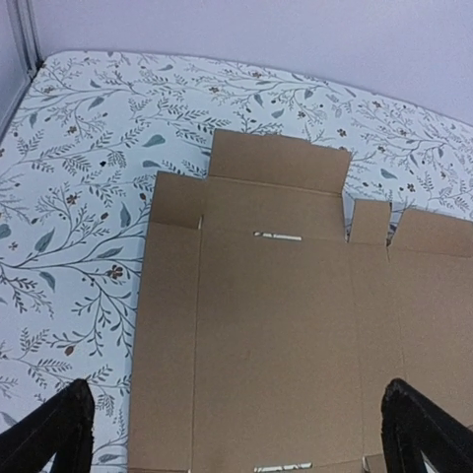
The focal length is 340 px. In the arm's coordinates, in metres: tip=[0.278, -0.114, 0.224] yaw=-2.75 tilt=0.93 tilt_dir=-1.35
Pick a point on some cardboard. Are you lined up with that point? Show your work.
Cardboard: pixel (278, 325)
Spot straight below the gripper: (185, 396)
Error right in the picture ≈ 0.095 m
Error up in the picture ≈ 0.075 m
Picture right, in the arm's axes = (cos(yaw), sin(yaw)) = (cos(-2.75), sin(-2.75)) = (-0.924, -0.382)
Picture up, in the arm's axes = (-sin(yaw), cos(yaw)) = (0.382, -0.924)
Move = error right × picture right + error up × picture up = 0.095 × (-0.924, -0.382) + 0.075 × (0.382, -0.924) = (-0.059, -0.106) m
New position = tip + move = (0.278, -0.114) + (-0.059, -0.106) = (0.219, -0.220) m
Distance to move = √((-0.059)² + (-0.106)²) = 0.121 m
Lined up (within 0.02 m)? 0.121 ≥ 0.02, so no
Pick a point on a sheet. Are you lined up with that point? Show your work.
Sheet: pixel (39, 314)
Spot straight below the gripper: (185, 396)
Error right in the picture ≈ -0.152 m
Error up in the picture ≈ 0.065 m
Picture right, in the arm's axes = (cos(yaw), sin(yaw)) = (cos(-2.75), sin(-2.75)) = (-0.924, -0.382)
Picture up, in the arm's axes = (-sin(yaw), cos(yaw)) = (0.382, -0.924)
Move = error right × picture right + error up × picture up = -0.152 × (-0.924, -0.382) + 0.065 × (0.382, -0.924) = (0.165, -0.002) m
New position = tip + move = (0.278, -0.114) + (0.165, -0.002) = (0.443, -0.116) m
Distance to move = √(0.165² + (-0.002)²) = 0.165 m
Lined up (within 0.02 m)? 0.165 ≥ 0.02, so no
